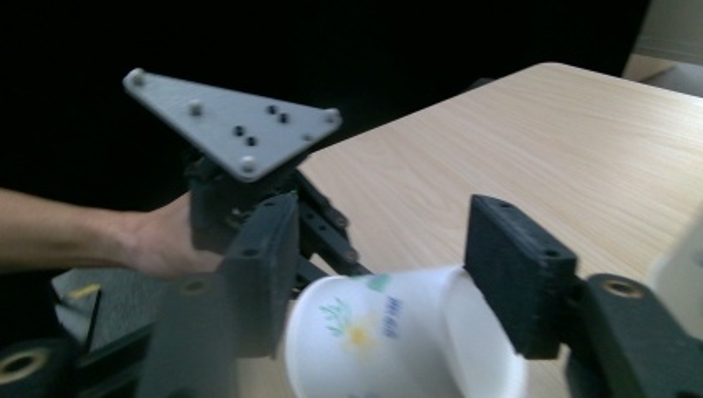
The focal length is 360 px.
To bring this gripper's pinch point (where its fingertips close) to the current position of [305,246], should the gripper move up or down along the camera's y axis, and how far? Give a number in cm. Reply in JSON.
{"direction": "down", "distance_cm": 2.3}

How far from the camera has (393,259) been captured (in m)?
0.326

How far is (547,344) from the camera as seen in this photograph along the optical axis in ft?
0.252

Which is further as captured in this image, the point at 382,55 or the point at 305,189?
the point at 382,55

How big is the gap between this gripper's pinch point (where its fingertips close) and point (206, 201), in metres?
0.116

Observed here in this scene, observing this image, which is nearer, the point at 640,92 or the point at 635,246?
the point at 635,246

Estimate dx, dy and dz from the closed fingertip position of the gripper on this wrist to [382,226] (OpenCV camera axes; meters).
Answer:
(0.023, 0.021, 0.251)

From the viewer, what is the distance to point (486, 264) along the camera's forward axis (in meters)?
0.091

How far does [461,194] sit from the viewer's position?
374mm

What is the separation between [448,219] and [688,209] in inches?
7.72

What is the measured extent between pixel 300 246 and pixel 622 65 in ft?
4.983

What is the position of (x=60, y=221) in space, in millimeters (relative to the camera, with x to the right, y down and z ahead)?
(-208, 16, 257)

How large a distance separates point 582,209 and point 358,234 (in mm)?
207

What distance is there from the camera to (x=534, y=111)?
1.557 feet

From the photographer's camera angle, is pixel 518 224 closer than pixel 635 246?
Yes

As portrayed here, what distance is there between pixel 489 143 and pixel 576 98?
0.154 m

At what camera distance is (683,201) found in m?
0.308

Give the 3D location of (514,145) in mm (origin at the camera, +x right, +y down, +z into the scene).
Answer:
(193, -63, 424)

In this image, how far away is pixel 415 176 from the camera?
16.44 inches

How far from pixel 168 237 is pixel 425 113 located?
1.361ft

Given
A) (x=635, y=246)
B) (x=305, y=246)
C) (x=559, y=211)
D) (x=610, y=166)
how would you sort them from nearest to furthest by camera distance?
1. (x=305, y=246)
2. (x=635, y=246)
3. (x=559, y=211)
4. (x=610, y=166)

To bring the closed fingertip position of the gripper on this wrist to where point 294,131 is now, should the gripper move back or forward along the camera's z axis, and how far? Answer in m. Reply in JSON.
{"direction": "forward", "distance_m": 0.060}

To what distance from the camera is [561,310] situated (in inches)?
2.87

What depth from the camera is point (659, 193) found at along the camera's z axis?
321 mm

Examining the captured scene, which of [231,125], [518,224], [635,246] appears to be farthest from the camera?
[635,246]

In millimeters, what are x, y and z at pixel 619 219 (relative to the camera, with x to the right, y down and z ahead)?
(231, 18, 307)

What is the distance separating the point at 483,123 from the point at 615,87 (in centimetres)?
19.0
